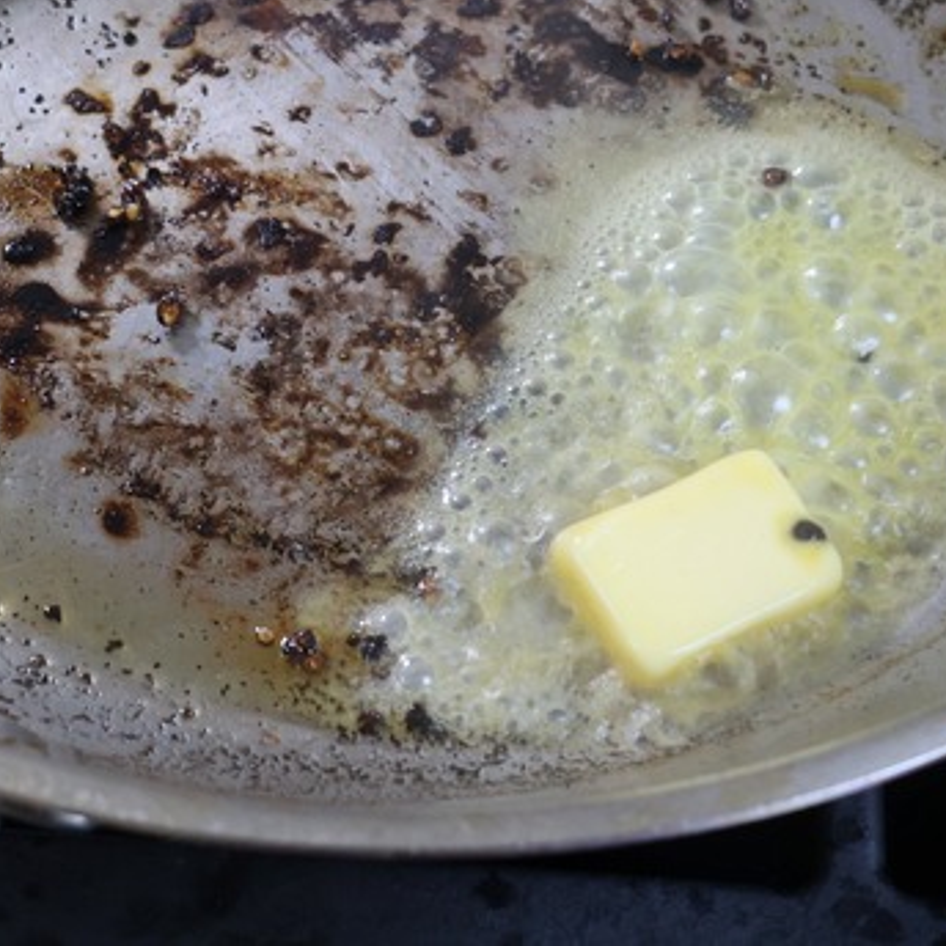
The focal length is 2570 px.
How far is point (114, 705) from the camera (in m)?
0.365
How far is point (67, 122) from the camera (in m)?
0.419
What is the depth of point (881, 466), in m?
0.384
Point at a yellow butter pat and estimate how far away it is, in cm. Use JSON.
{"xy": [694, 565], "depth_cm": 35.9}
